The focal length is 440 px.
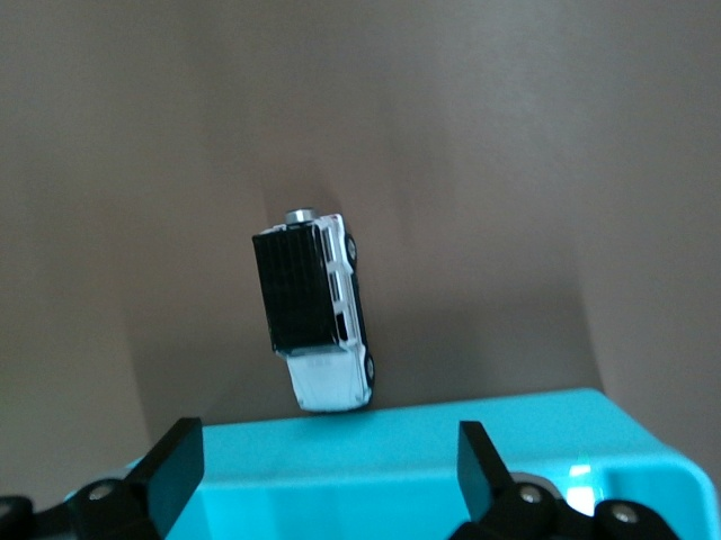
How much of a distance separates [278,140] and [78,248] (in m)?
0.173

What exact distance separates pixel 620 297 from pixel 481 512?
169 millimetres

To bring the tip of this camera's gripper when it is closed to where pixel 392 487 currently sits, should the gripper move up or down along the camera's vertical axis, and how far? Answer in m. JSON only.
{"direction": "down", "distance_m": 0.076}

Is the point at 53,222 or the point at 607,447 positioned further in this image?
the point at 53,222

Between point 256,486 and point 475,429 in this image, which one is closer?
point 475,429

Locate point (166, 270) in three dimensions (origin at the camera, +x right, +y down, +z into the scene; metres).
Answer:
(-0.136, -0.001, 0.299)

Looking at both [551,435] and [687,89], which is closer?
[551,435]

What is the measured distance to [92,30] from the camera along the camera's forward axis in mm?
295

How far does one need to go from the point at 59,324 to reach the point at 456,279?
0.293 meters

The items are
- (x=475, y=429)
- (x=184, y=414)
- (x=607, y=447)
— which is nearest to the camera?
(x=475, y=429)

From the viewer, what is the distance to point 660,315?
232 millimetres

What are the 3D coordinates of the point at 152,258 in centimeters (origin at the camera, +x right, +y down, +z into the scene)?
(-14.6, -0.9, 30.1)

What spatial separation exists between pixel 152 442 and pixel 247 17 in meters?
0.296

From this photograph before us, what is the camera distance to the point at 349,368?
24.5 cm

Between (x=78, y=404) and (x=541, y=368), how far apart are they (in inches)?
12.93

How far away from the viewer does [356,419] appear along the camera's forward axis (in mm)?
262

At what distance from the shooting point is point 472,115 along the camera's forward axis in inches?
9.69

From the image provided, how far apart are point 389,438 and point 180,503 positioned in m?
0.120

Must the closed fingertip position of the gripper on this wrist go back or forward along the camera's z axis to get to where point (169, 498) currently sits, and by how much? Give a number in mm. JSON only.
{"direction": "back", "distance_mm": 40}

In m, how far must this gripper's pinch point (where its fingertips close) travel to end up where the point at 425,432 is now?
0.081

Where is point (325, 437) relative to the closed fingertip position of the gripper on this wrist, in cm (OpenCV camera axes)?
(-1.1, 3.3, 8.1)

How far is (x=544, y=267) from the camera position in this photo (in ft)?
0.801

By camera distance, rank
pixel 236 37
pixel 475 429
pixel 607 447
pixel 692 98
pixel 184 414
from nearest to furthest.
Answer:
1. pixel 475 429
2. pixel 607 447
3. pixel 692 98
4. pixel 236 37
5. pixel 184 414

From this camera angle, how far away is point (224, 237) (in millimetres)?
287

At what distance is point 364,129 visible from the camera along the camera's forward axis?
26.0 cm

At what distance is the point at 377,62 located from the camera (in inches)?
10.04

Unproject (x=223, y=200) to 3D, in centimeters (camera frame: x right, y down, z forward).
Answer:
(-9.2, -4.7, 28.5)
